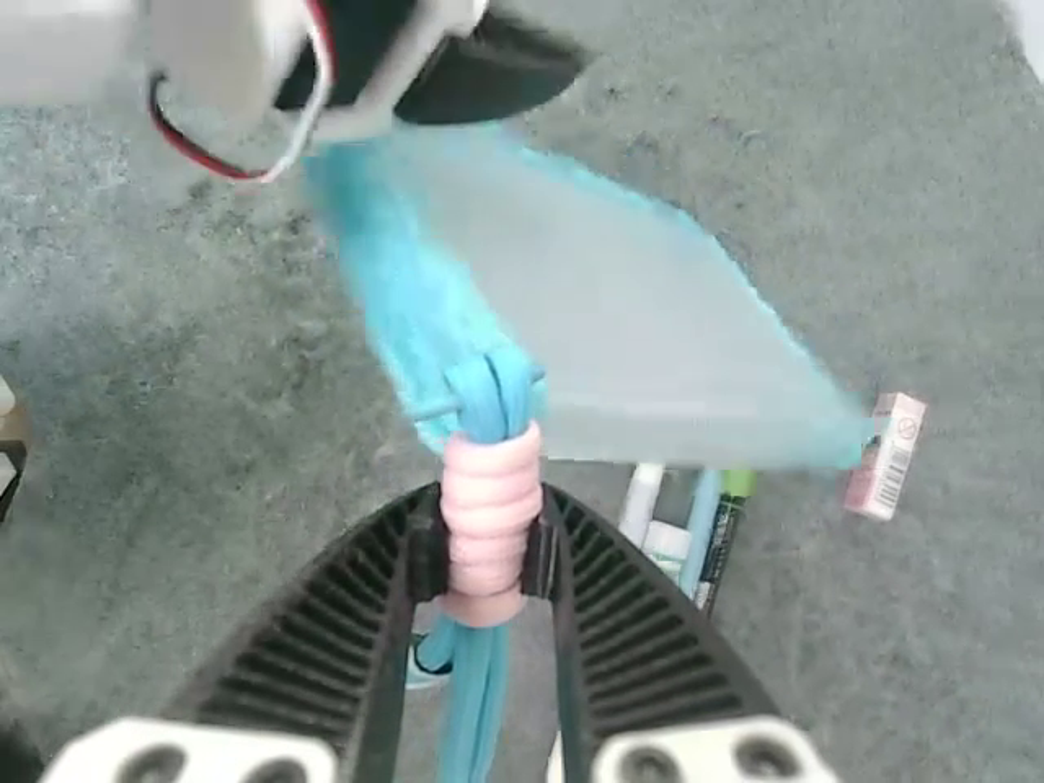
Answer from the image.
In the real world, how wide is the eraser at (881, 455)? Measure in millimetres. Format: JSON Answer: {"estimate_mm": 25}
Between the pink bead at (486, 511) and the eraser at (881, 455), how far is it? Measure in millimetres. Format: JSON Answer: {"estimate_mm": 298}
